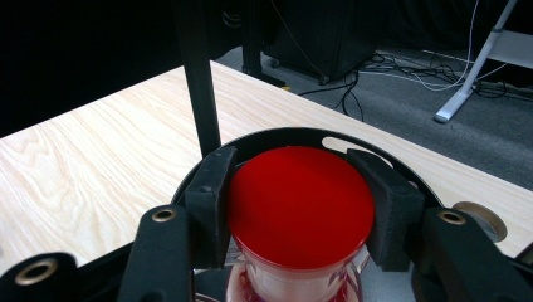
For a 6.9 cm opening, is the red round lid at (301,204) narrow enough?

Yes.

